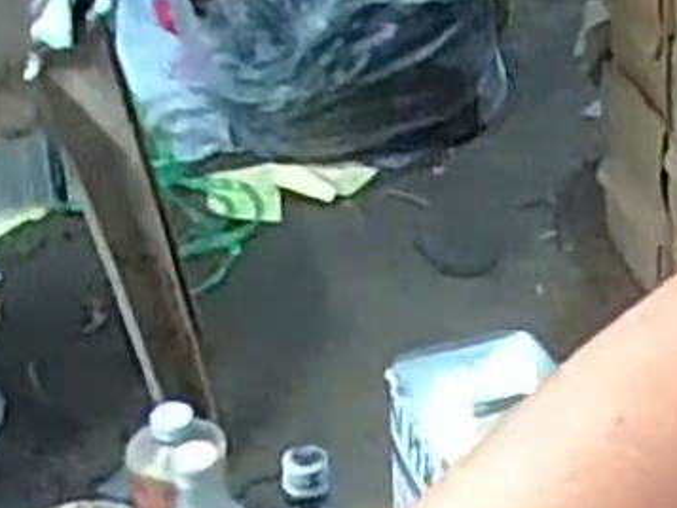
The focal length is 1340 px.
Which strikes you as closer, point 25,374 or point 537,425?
point 537,425

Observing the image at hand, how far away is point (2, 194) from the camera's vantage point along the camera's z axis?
4.960 ft

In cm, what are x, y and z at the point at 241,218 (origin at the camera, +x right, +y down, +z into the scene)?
(-11.1, -4.0, 153.6)

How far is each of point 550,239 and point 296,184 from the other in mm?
320

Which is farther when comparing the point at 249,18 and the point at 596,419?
the point at 249,18

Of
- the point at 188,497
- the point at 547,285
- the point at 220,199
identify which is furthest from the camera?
the point at 220,199

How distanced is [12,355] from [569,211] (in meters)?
0.64

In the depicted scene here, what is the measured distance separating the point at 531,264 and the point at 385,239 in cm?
18.8

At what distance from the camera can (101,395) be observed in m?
1.27

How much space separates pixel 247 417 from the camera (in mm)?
1184

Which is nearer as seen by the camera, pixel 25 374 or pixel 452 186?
pixel 25 374

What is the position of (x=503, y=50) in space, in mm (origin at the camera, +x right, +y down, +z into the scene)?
(221, -273, 1777)

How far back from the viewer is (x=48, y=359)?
128.6 cm

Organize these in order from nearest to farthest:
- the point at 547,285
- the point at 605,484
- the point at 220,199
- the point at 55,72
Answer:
the point at 605,484 < the point at 55,72 < the point at 547,285 < the point at 220,199

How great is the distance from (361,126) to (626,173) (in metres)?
0.39

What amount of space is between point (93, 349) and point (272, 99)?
16.46 inches

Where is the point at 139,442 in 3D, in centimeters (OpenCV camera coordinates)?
(-14.4, 13.7, 98.0)

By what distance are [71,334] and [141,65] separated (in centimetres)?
43.4

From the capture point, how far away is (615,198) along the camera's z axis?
1.38 meters

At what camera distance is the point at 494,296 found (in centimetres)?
138.1

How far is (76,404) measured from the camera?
1.25 m

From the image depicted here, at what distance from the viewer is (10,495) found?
116.8cm

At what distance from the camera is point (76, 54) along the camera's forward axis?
0.97 metres
